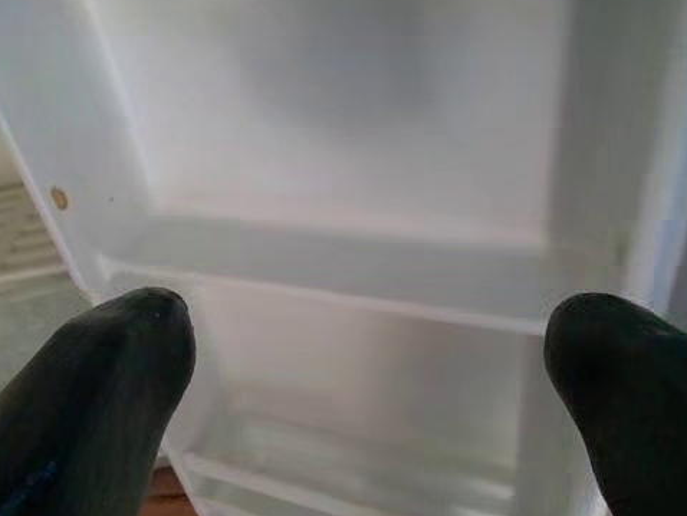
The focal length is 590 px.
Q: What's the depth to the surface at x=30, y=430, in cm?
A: 5.9 cm from the camera.
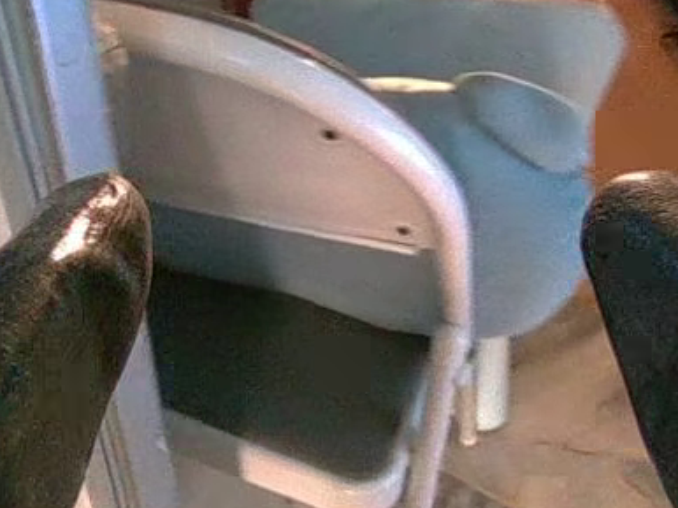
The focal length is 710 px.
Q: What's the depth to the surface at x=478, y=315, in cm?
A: 48.1 cm from the camera.
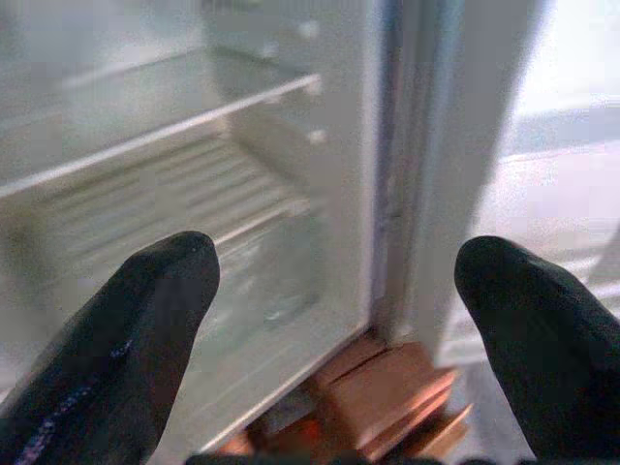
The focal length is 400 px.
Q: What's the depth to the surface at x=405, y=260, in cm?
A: 52.8 cm from the camera.
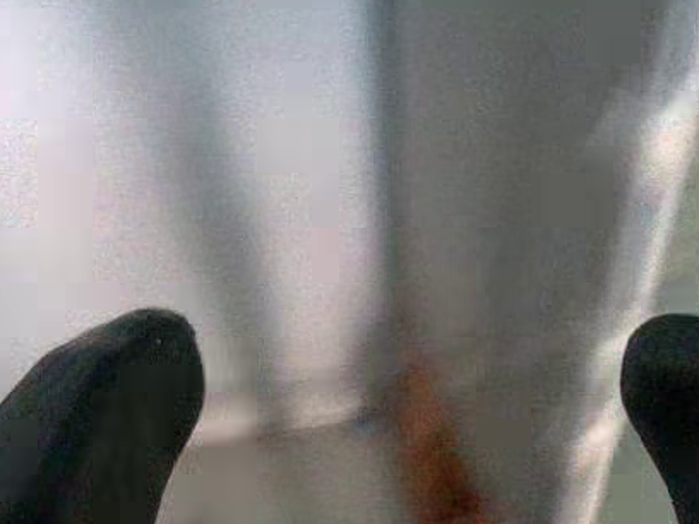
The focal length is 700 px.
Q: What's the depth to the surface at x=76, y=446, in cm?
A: 6.4 cm from the camera.
